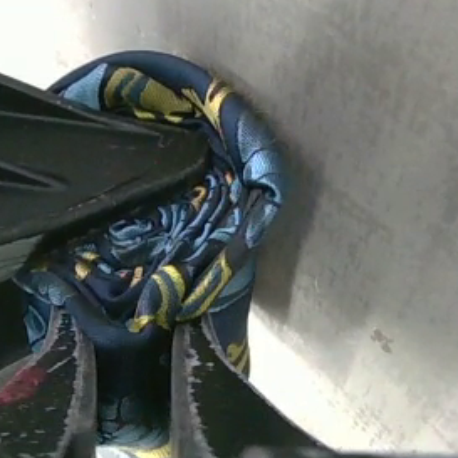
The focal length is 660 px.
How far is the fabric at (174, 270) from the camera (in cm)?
14.1
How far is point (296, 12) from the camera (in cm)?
11.9
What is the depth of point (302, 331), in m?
0.167
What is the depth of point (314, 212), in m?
0.141
